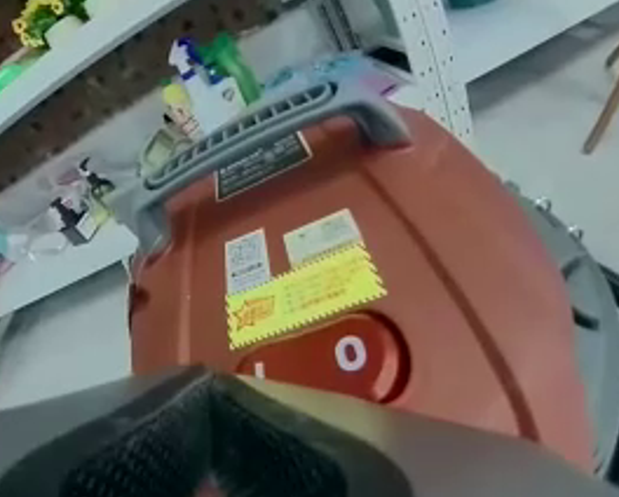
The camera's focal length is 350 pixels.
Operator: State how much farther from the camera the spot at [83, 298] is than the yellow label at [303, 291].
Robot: Approximately 33.8 in.
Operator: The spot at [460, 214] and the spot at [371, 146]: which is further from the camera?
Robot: The spot at [371, 146] is the more distant one.
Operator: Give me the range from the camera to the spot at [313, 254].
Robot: Close to 5.8 in.
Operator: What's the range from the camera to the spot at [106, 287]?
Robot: 39.1 in or so.
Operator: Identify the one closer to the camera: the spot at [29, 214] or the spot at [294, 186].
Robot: The spot at [294, 186] is closer to the camera.
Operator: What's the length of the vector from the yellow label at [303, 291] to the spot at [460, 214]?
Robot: Best guess: 2.7 in.
